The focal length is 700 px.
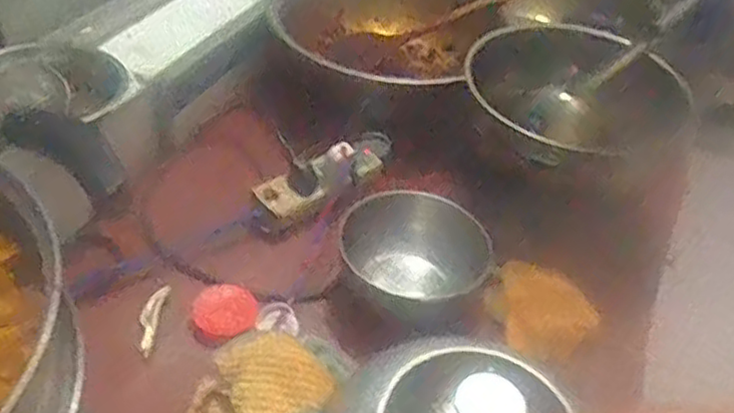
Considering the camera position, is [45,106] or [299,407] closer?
[299,407]

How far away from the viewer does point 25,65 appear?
75.5 centimetres

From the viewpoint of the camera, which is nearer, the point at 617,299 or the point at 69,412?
the point at 69,412

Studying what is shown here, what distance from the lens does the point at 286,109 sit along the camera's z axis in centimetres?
91.3

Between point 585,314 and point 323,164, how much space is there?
322 millimetres

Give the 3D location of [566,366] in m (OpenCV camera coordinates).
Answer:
(0.201, 0.161, 0.705)

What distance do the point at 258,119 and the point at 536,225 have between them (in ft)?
1.256

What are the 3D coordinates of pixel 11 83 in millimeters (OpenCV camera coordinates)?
(-381, -132, 749)

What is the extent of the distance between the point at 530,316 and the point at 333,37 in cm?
68.5

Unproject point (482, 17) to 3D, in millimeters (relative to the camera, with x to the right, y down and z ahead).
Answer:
(177, -288, 1066)

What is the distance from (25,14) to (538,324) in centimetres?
65.1

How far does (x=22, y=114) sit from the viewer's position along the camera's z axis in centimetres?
75.2

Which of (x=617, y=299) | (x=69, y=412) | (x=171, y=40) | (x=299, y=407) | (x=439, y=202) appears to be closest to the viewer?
(x=69, y=412)

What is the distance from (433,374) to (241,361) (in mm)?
223

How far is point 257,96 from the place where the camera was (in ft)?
2.992

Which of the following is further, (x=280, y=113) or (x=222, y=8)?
(x=222, y=8)

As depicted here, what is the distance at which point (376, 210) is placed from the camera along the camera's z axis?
0.772 m

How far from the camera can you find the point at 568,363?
0.708 m

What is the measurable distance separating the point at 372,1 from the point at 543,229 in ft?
1.726

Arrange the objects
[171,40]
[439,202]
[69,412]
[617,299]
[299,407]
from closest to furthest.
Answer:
[69,412]
[299,407]
[439,202]
[617,299]
[171,40]

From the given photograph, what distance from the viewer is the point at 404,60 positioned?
118.1 cm

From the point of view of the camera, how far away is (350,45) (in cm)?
122.4

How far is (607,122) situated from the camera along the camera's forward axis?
30.98 inches
